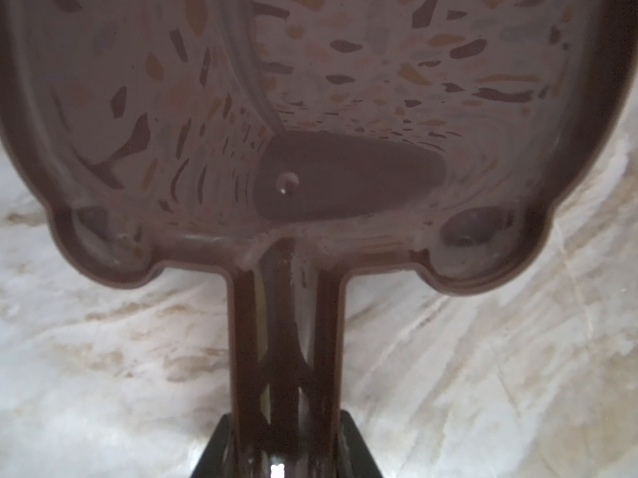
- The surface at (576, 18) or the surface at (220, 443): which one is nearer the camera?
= surface at (220, 443)
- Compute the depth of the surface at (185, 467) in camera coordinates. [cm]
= 9.4
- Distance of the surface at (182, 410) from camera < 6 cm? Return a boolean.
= false
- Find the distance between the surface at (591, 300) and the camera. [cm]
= 10.3
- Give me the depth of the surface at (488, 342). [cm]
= 10.1
